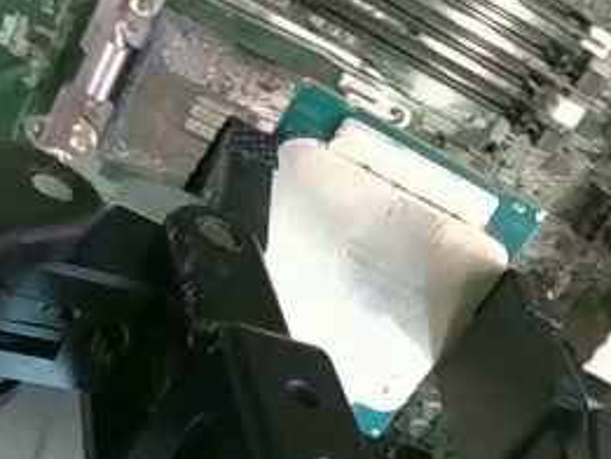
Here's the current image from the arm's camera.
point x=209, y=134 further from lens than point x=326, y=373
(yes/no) yes
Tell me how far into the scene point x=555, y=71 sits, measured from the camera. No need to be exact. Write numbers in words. twenty-eight centimetres
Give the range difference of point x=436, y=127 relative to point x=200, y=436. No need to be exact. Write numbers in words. twenty centimetres
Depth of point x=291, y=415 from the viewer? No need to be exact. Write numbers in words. eight centimetres
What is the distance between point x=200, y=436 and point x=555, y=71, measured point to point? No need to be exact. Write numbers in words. twenty-two centimetres
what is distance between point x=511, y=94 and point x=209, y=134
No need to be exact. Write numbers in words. nine centimetres
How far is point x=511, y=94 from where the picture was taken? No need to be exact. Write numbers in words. twenty-nine centimetres
